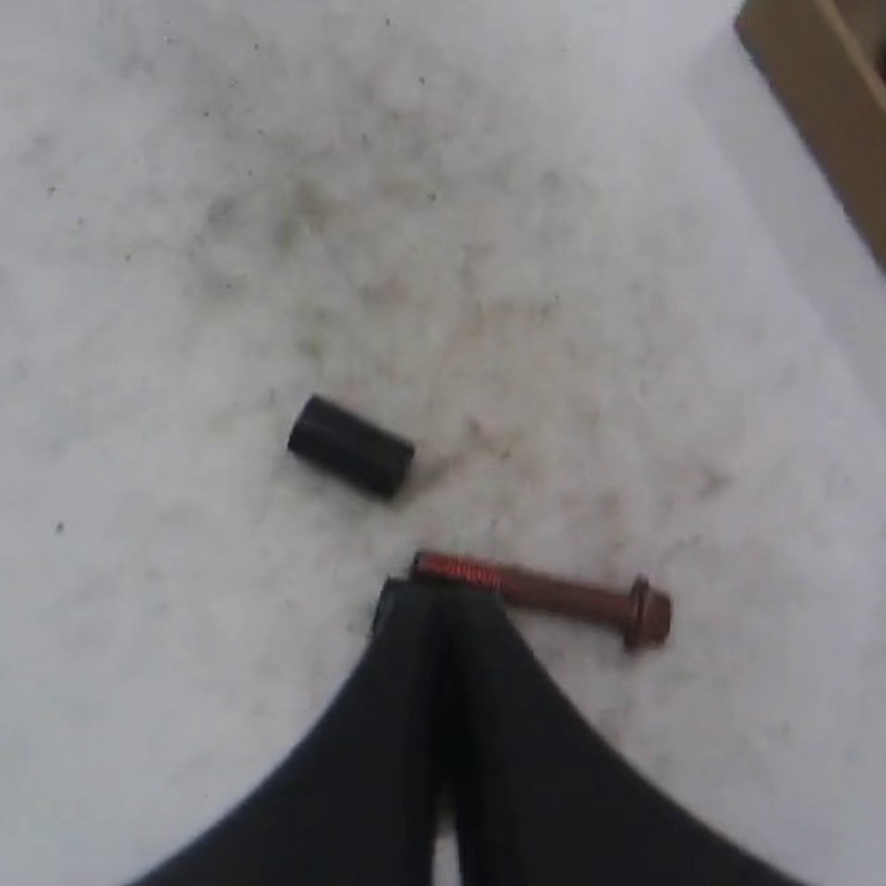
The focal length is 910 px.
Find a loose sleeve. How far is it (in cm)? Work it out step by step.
Pixel: (349, 447)
Endpoints: (295, 420), (407, 477)
Apparent size = sqrt((407 - 295)^2 + (477 - 420)^2) = 126 px
Physical size: about 3.5 cm
Distance from the camera = focal length * physical size / apparent size = 910 * 3.5 / 126 = 25.3 cm
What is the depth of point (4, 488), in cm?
25.4
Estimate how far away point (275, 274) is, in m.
0.278
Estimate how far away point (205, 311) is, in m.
0.273
